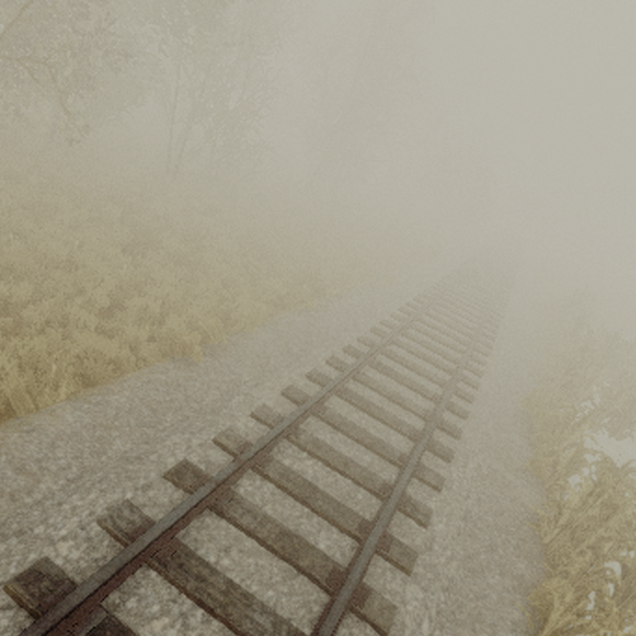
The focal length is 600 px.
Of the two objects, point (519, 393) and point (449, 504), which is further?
point (519, 393)

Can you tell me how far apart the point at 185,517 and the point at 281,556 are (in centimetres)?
98

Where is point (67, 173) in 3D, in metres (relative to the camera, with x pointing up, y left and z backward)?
(3.90, 6.79, -15.41)

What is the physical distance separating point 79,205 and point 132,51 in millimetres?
7399

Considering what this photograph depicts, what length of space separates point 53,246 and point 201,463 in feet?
20.1

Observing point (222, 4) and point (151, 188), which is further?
point (151, 188)

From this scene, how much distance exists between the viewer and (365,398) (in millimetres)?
9586

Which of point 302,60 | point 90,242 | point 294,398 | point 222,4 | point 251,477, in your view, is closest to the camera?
point 251,477

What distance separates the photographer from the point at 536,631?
6.71 meters

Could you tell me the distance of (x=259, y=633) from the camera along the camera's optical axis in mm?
4582

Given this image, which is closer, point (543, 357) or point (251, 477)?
point (251, 477)

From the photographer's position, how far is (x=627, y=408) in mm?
15822

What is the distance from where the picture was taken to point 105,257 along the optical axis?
38.5ft

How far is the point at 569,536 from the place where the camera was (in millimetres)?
8662

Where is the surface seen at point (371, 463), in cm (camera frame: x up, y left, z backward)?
(-191, -65, -790)

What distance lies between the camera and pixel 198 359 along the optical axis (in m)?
8.67

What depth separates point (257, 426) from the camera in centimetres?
747

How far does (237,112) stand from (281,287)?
982cm

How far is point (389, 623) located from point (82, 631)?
2705 millimetres

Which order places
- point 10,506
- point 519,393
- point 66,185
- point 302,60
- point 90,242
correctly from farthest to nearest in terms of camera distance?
point 302,60
point 519,393
point 66,185
point 90,242
point 10,506

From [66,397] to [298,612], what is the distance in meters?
3.60

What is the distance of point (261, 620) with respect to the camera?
4700mm

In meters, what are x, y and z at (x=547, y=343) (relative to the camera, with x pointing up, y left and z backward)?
(-0.83, -7.40, -20.56)
